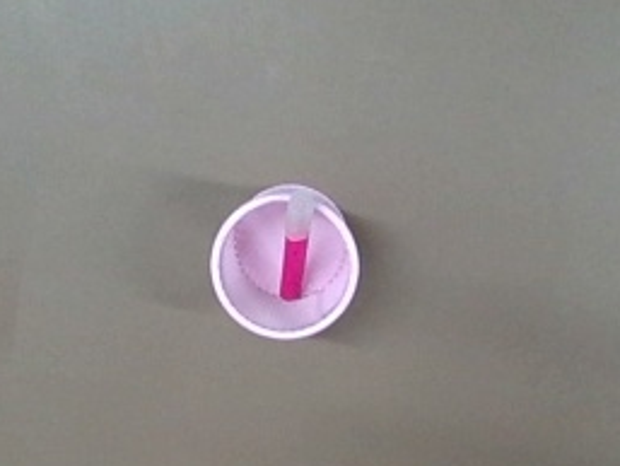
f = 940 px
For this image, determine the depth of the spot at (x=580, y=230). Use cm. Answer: Roughly 67.0 centimeters.
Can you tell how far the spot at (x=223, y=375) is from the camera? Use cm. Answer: The camera is 68.7 centimeters from the spot at (x=223, y=375).
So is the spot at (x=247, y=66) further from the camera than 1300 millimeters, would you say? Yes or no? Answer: no
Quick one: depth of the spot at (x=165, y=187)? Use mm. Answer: Estimated at 670 millimeters.
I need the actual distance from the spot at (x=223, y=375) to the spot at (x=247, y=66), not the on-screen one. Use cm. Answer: It comes to 22.0 centimeters.
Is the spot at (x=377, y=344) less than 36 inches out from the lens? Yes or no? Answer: yes
